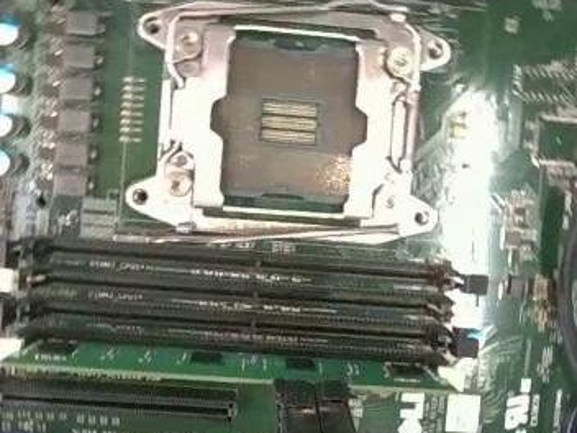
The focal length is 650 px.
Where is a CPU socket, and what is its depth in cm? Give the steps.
Position in the image: (290, 104)
Edges: (161, 113), (415, 124)
Span in pixels = sqrt((415 - 161)^2 + (124 - 113)^2) = 254 px
Real span: about 8.3 cm
Distance = focal length * real span / span in pixels = 650 * 8.3 / 254 = 21.2 cm
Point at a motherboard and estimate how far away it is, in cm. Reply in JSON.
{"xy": [217, 125], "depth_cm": 21.1}
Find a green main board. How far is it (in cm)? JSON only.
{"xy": [548, 104], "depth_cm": 21.9}
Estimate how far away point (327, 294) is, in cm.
21.6
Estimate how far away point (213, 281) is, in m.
0.214
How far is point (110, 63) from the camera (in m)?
0.211
